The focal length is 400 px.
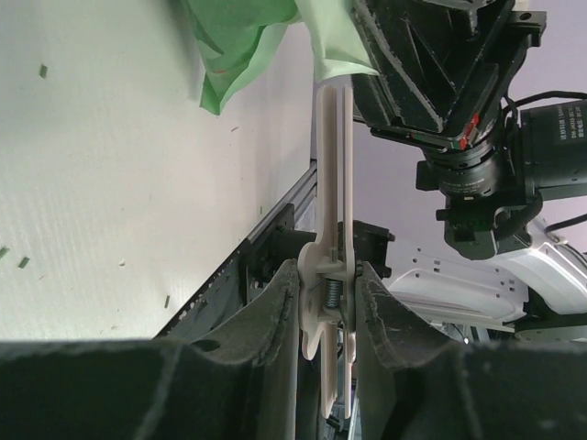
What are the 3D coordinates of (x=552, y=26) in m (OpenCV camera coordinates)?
(0.413, -0.311, 0.587)

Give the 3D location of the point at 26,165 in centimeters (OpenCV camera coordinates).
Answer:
(-11.2, -2.3, 17.7)

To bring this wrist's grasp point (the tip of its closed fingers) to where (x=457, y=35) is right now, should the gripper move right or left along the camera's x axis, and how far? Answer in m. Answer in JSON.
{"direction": "right", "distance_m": 0.072}

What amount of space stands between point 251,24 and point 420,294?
0.373m

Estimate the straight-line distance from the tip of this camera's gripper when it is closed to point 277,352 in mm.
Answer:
69

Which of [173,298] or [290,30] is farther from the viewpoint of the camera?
[290,30]

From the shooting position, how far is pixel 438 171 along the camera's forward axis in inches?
10.62

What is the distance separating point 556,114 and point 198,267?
0.960ft

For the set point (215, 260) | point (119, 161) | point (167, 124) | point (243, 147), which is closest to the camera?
point (119, 161)

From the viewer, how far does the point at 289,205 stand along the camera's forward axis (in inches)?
23.50

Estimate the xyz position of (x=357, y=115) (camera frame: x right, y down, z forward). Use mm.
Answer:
(36, -58, 217)

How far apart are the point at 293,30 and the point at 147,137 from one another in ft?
1.154

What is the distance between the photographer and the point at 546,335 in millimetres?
441

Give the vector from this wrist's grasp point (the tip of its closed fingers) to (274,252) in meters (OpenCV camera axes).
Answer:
(-0.036, 0.023, 0.353)

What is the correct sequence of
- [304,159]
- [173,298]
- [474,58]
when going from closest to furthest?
[474,58], [173,298], [304,159]

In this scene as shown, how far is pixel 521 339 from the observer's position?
461mm

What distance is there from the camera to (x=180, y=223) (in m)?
0.306

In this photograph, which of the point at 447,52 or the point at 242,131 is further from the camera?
the point at 242,131

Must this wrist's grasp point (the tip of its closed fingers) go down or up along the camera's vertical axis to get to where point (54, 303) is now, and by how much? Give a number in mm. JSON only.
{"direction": "down", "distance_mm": 22}

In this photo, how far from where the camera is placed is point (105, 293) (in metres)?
0.235

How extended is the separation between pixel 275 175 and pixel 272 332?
18.11 inches

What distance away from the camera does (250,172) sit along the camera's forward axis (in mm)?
440

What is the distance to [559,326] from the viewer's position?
0.424 metres

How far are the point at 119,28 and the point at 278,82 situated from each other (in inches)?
11.40

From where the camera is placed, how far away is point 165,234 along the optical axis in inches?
11.39

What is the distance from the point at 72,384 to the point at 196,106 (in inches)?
11.71

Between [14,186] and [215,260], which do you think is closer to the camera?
[14,186]
